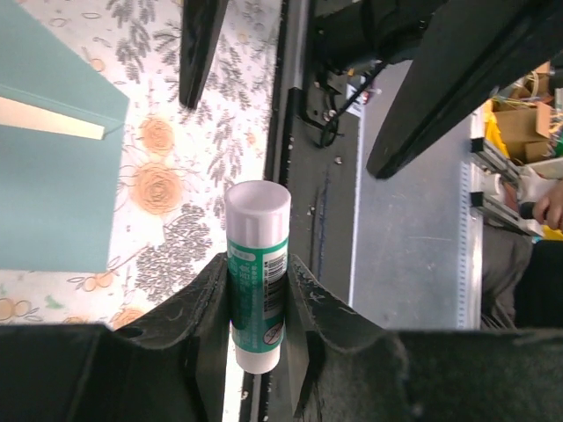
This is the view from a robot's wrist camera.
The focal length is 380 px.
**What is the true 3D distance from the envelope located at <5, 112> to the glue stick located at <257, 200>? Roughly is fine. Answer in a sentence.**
The distance is about 204 millimetres.

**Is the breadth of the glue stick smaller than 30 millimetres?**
yep

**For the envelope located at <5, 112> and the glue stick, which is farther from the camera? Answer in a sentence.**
That would be the envelope.

